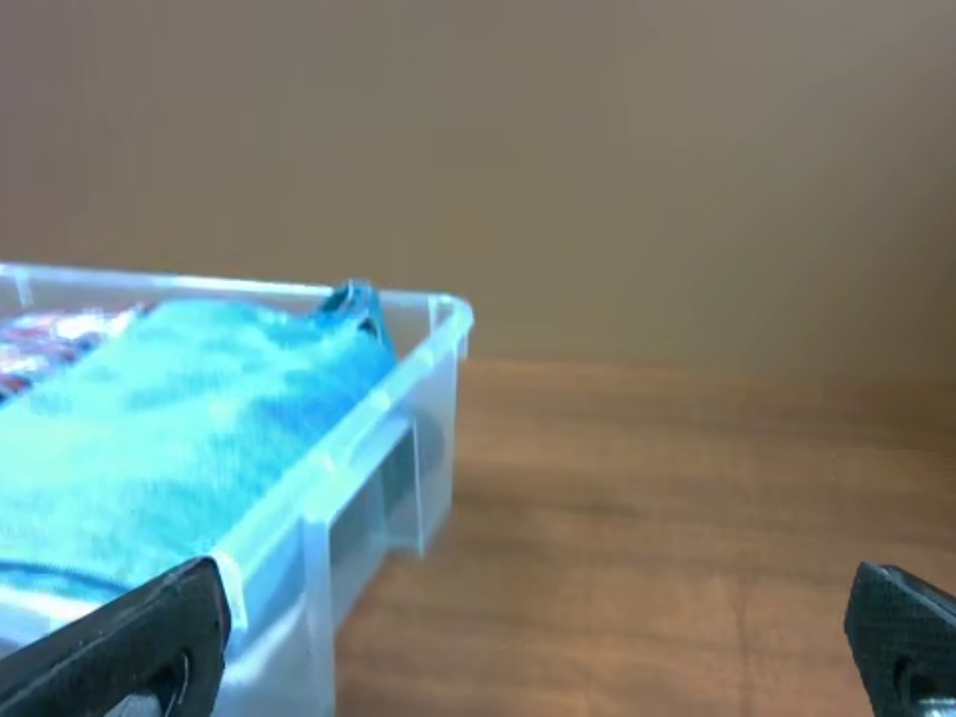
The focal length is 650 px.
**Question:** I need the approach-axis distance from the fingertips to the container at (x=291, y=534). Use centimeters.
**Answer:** 10.7 cm from the fingertips.

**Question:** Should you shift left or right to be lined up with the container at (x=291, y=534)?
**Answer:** I'm going with left.

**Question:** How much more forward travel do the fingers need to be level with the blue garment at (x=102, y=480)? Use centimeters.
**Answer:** Approx. 14.3 cm.

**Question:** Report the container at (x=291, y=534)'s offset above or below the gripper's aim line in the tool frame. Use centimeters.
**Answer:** The up/down offset of the container at (x=291, y=534) from the tool axis, in gripper coordinates, is 8.0 cm down.

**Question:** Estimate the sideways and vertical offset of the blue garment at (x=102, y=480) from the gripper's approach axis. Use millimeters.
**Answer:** Shift 184 mm to the left and 83 mm down.

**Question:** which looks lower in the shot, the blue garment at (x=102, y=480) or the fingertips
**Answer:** The fingertips are lower in the shot.

